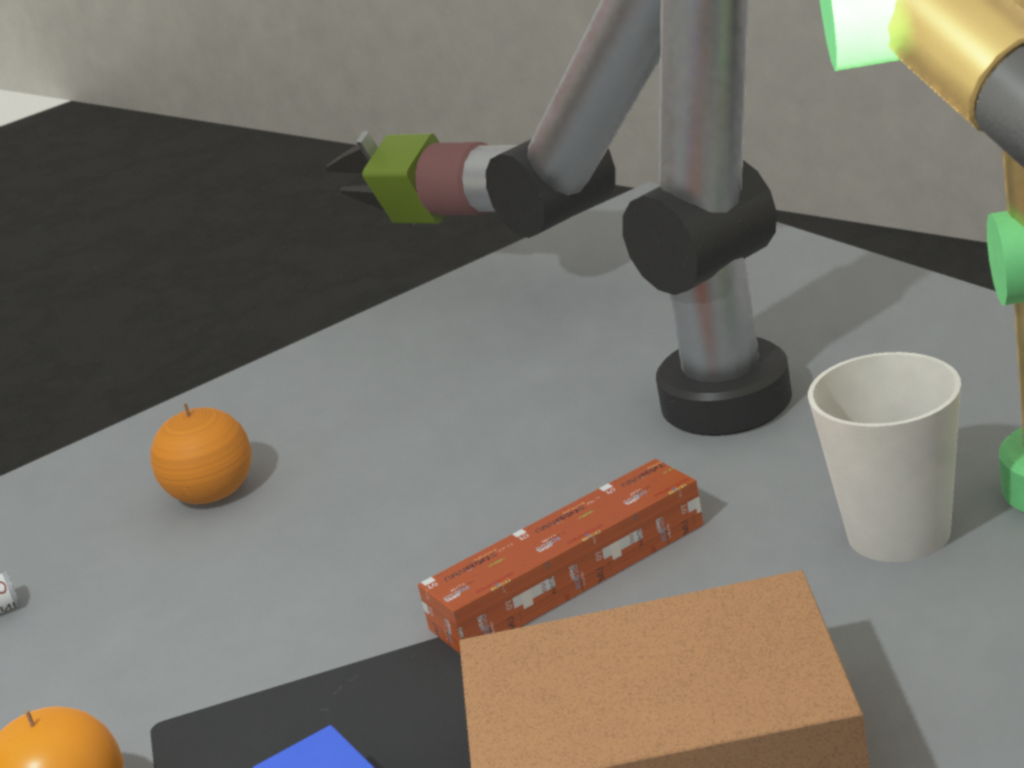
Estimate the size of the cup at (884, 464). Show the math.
True span ≈ 12.9 cm
Edge pixels: (884, 353), (884, 561)
Span in pixels = 561 - 353 = 208 px
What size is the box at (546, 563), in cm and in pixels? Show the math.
True span ≈ 19.5 cm
Edge pixels: (429, 626), (696, 485)
Span in pixels = sqrt((696 - 429)^2 + (626 - 485)^2) = 302 px
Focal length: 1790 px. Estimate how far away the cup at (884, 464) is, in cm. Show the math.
Depth = focal length * true span / span in pixels = 1790 * 12.9 / 208 = 111.0 cm
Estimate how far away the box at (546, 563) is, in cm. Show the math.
Depth = focal length * true span / span in pixels = 1790 * 19.5 / 302 = 115.6 cm
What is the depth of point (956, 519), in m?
1.12
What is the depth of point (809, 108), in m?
3.49
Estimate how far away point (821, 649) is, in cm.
92.8
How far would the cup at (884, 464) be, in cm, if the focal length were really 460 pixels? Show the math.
Depth = focal length * true span / span in pixels = 460 * 12.9 / 208 = 28.5 cm
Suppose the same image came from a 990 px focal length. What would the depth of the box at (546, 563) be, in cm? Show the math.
Depth = focal length * true span / span in pixels = 990 * 19.5 / 302 = 63.9 cm
